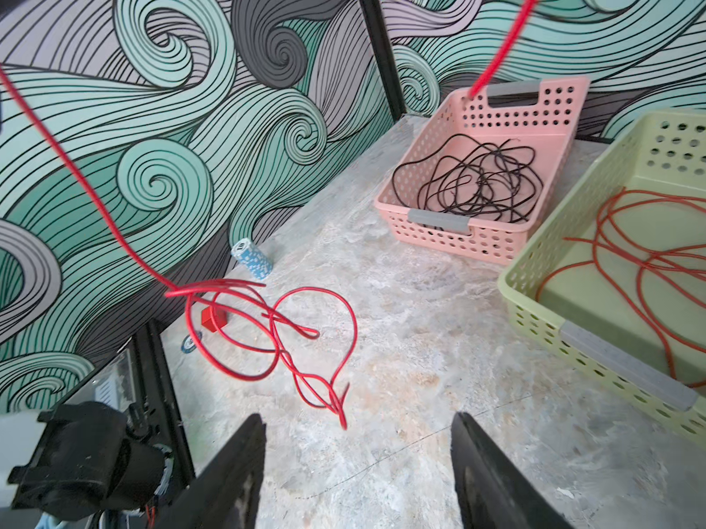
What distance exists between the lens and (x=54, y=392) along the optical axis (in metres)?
0.57

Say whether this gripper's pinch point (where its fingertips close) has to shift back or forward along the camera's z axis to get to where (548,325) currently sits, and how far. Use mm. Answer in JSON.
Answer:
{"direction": "forward", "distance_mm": 177}

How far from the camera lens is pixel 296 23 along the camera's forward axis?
567 millimetres

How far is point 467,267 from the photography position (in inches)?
15.94

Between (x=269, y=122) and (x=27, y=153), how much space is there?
367 millimetres

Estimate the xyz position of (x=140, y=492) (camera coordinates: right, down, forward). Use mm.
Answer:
(-242, 244, 346)

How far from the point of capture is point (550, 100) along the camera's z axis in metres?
0.46

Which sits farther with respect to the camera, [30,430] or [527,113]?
[527,113]

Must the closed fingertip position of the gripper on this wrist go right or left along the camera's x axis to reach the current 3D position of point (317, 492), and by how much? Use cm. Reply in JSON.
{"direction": "left", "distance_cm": 3.8}

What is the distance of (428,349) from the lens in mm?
360

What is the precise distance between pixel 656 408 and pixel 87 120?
746 millimetres

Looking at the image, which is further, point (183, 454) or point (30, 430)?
point (183, 454)

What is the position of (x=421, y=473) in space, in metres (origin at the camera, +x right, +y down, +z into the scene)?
(0.066, 0.190, 0.290)

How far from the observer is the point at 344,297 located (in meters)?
0.46

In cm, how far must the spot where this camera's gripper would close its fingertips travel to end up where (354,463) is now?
26.8

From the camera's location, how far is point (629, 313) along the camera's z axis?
0.30 m

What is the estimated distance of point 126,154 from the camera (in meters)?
0.49

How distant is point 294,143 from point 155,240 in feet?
1.10

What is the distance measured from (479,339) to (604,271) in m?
0.15

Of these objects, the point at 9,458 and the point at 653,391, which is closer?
the point at 653,391

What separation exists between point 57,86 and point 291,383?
50.9 cm

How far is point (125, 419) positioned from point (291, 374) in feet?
0.61

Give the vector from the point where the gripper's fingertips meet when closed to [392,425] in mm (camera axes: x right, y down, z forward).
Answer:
(43, 115, 230)

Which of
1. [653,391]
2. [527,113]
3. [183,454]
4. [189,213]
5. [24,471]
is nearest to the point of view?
[653,391]

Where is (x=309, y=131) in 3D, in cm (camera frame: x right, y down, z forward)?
(-9.7, -28.1, 66.8)

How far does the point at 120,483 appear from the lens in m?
0.33

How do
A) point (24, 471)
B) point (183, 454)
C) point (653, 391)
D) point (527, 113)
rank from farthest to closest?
point (527, 113) → point (183, 454) → point (24, 471) → point (653, 391)
